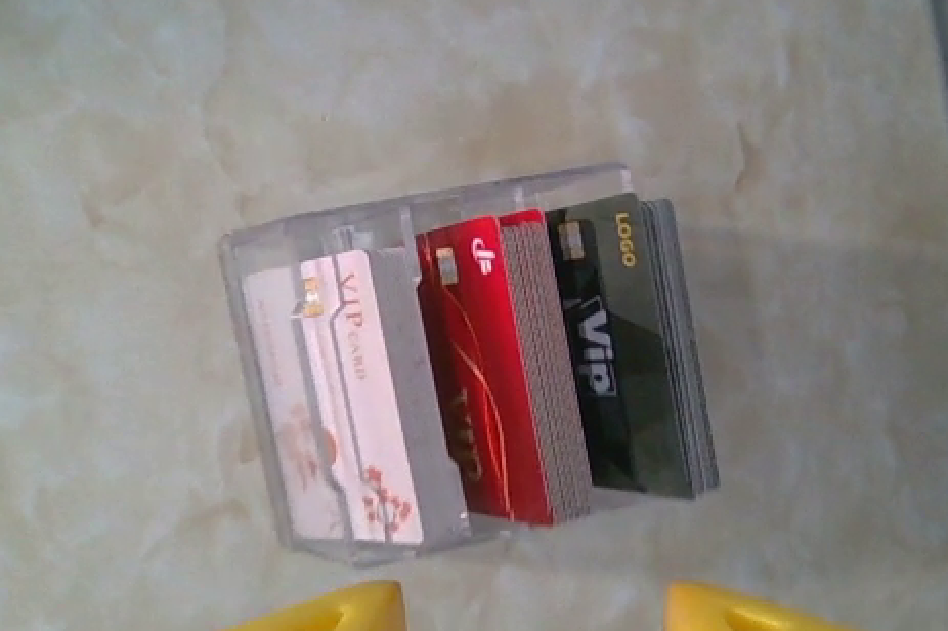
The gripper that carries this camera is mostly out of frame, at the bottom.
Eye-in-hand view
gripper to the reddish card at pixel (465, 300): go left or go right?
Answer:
left
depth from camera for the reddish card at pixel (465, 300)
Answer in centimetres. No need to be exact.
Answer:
23
